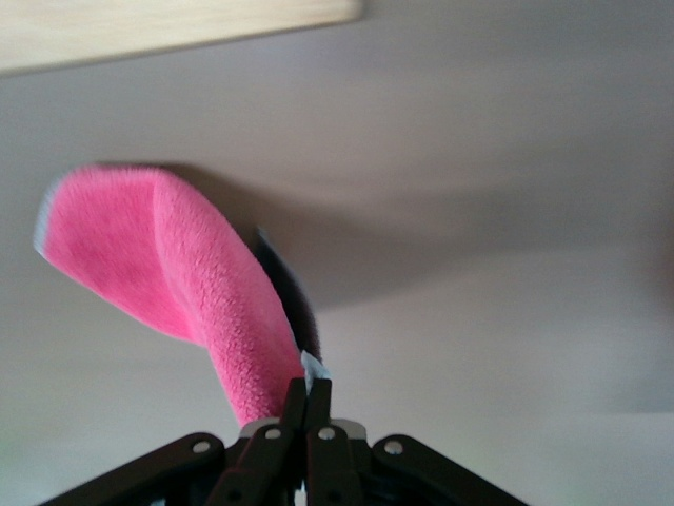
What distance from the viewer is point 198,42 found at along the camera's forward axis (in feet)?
0.675

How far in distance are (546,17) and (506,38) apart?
0.019 m

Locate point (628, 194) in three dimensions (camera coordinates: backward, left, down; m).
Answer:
(-0.245, -0.175, -0.037)

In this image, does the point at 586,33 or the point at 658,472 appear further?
the point at 658,472

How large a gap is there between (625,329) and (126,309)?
14.69 inches

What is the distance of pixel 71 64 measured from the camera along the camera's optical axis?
0.709 feet

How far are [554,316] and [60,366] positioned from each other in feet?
1.384

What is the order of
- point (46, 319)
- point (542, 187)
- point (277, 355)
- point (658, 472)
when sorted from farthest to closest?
point (658, 472)
point (46, 319)
point (542, 187)
point (277, 355)

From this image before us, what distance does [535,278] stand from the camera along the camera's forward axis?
284 mm

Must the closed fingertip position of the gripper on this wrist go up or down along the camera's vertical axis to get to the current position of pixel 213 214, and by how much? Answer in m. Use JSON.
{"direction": "up", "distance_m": 0.082}

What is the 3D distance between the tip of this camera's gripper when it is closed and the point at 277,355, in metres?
0.024

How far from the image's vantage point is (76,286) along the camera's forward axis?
0.310 m

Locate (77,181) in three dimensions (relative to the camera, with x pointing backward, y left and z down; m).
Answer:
(-0.254, 0.165, -0.046)

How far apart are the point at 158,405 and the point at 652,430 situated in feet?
1.531

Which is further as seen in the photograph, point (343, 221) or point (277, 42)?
point (343, 221)

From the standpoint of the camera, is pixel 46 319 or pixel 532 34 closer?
pixel 532 34

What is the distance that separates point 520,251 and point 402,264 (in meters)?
0.079

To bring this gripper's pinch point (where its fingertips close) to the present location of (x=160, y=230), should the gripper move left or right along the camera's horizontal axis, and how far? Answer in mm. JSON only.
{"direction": "left", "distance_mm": 92}

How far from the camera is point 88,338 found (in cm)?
34.2

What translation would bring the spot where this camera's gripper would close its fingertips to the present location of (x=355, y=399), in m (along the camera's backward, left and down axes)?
(-0.206, -0.025, 0.071)

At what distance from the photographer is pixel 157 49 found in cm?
20.8

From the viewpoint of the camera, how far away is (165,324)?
29.8cm

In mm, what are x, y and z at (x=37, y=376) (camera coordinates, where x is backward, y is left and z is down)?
(-375, 281, 114)

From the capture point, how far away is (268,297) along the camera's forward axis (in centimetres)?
19.2

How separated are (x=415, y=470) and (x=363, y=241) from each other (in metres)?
0.185

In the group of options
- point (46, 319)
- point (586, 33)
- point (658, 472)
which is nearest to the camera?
point (586, 33)

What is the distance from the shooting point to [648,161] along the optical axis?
9.19 inches
